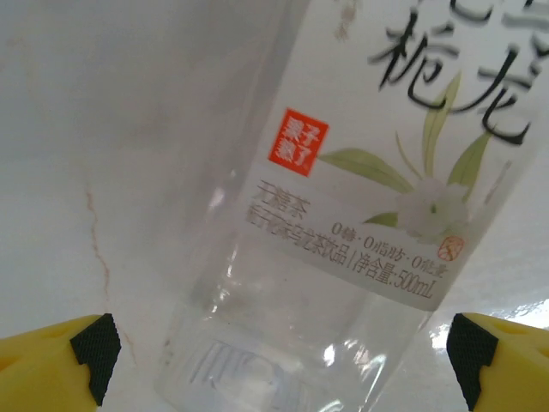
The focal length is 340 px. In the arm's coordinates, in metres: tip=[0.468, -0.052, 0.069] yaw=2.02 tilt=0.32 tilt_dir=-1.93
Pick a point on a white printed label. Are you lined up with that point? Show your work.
White printed label: at (397, 128)
Going straight down, the gripper lands at: (305, 266)
Gap right in the image ≈ 0.026 m
Gap up in the image ≈ 0.055 m
Image right, in the arm's axes = (cos(yaw), sin(yaw)) = (cos(2.02), sin(2.02)) = (-0.434, 0.901)
Image up, in the arm's axes = (-sin(yaw), cos(yaw)) = (-0.901, -0.434)
Move = gap right × image right + gap up × image up = 0.026 × (-0.434, 0.901) + 0.055 × (-0.901, -0.434) = (-0.061, 0.000) m
Target = tip + move = (0.468, -0.052) + (-0.061, 0.000) = (0.407, -0.052) m
Length of the move = √((-0.061)² + 0.000²) = 0.061 m
Lined up (within 0.02 m)? 0.061 ≥ 0.02, so no
